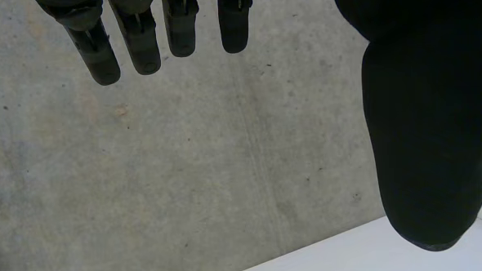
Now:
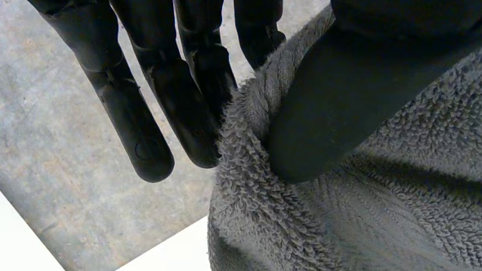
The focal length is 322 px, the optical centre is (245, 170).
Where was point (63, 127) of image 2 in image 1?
[54, 201]
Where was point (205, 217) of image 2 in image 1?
out of view
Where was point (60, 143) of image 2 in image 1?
[48, 213]
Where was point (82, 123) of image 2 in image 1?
[71, 200]
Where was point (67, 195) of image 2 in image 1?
[41, 260]
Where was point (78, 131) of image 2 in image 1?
[66, 206]
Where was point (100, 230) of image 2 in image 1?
out of view
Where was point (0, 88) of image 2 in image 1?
[9, 159]
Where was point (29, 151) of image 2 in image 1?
[18, 216]
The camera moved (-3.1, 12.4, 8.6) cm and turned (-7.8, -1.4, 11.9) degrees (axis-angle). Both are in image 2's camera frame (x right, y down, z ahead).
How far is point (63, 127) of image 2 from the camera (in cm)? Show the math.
In image 1: (54, 201)
Lens distortion: small
With the camera's turn undone = (54, 201) rotated by (7.8, 1.4, -11.9) degrees = (72, 194)
Parallax in y = 194 - 127 = 67 px
Pixels from centre = 194 - 170 = 24 px
Depth = (focal length * move down - pixels from centre * move ahead) / parallax = (322 * 12.4 - 24 * 8.6) / 67 = (3992.8 - 206.4) / 67 = 3786.4 / 67 = 56.5 cm
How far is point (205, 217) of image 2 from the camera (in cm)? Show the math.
In image 1: out of view, so can't triangulate
Depth by eye ~ 64.0 cm
